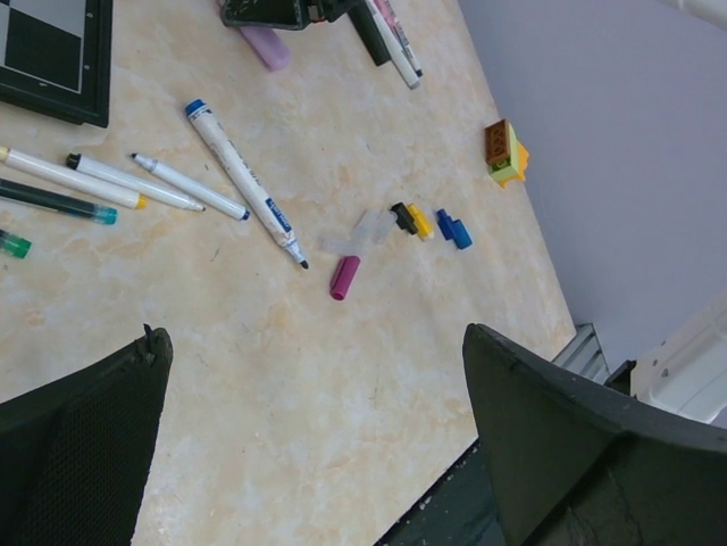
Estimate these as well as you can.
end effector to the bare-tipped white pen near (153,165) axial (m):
0.161
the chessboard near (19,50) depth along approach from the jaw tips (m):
0.161
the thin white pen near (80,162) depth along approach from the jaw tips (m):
0.135
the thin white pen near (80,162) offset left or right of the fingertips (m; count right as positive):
-0.130
